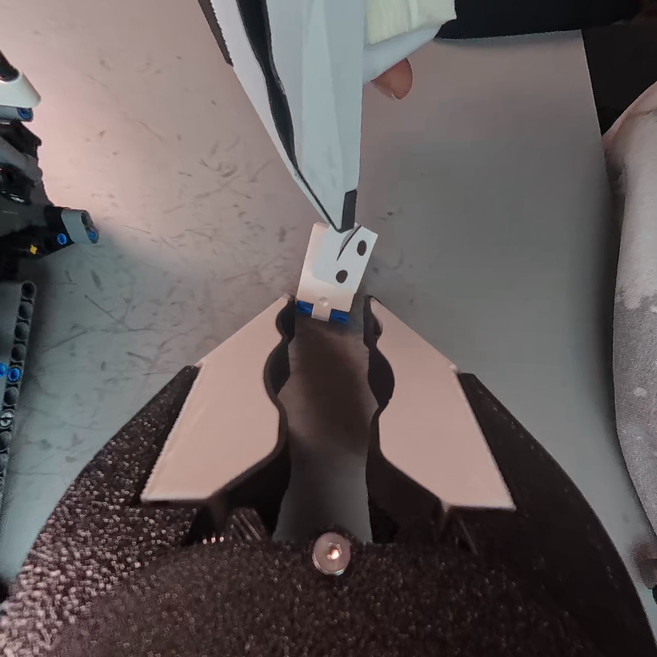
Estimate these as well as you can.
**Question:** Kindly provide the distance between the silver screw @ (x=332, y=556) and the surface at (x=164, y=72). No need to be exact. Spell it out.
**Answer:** twenty-three centimetres

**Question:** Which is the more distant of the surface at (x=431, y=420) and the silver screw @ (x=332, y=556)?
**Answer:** the surface at (x=431, y=420)

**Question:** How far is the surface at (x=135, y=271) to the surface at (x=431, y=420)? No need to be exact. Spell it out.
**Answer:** fourteen centimetres

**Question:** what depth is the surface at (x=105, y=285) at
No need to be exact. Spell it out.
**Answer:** fifteen centimetres

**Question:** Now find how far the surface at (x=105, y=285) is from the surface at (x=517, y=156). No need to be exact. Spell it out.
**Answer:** twenty-two centimetres

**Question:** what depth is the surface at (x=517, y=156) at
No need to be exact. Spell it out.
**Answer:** nineteen centimetres

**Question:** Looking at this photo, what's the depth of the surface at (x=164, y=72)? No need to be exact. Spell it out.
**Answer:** eighteen centimetres

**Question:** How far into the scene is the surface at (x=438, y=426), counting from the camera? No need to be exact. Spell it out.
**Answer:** eight centimetres

